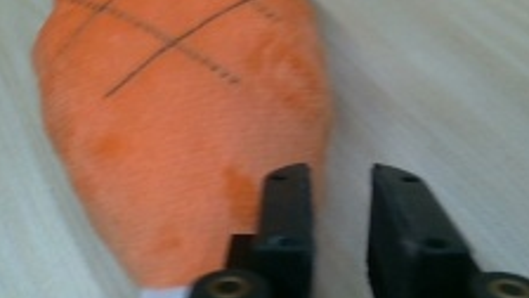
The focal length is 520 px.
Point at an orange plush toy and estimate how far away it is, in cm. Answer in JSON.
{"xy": [178, 57], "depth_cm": 11.7}
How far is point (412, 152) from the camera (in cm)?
15.6
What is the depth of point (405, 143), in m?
0.158
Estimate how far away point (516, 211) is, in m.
0.146
